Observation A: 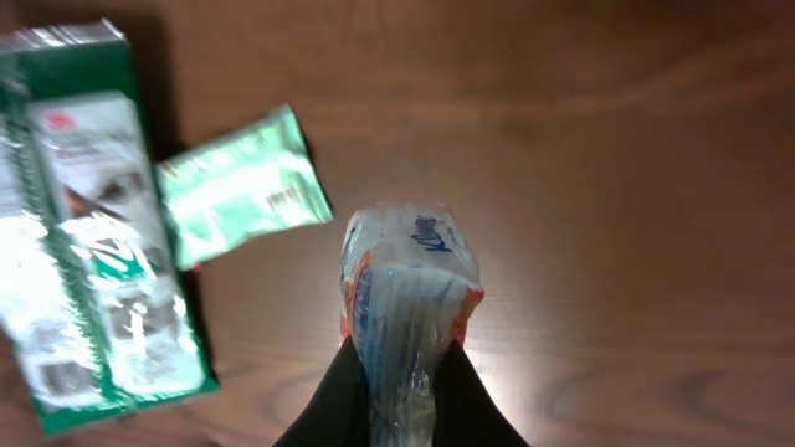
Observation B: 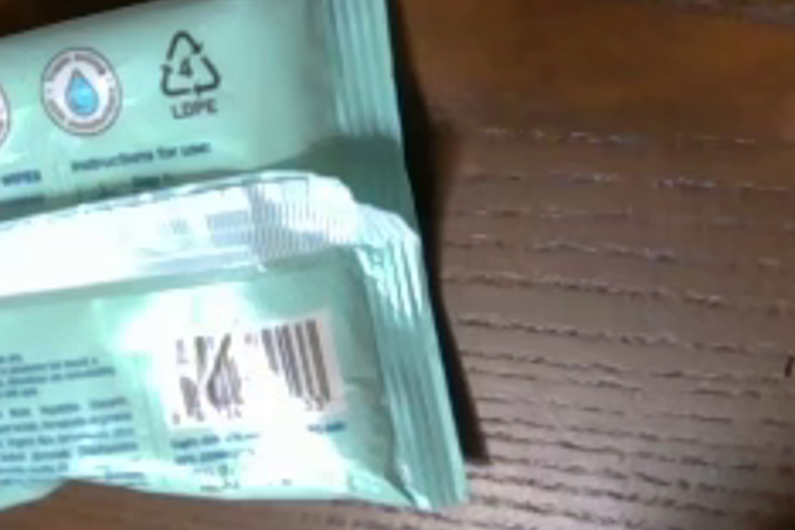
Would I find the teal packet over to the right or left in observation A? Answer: left
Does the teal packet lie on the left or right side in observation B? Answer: left
